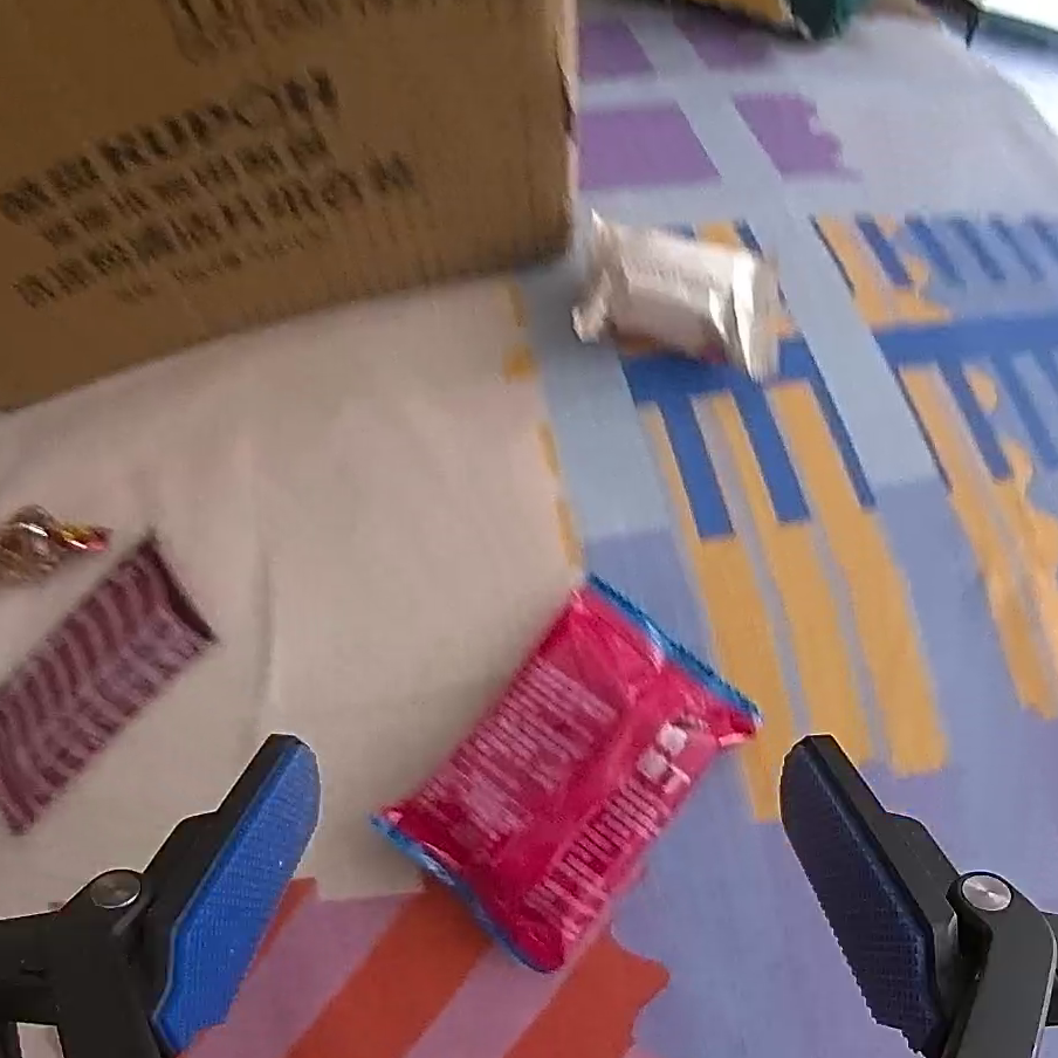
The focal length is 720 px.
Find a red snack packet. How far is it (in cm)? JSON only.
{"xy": [570, 797], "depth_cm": 15.3}
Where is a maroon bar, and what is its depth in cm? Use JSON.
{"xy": [90, 674], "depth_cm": 17.6}
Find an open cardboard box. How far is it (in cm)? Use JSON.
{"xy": [236, 112], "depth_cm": 14.7}
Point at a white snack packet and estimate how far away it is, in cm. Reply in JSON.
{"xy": [675, 290], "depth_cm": 19.6}
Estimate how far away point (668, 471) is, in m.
0.202
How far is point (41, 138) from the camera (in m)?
0.130
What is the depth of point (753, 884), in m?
0.157
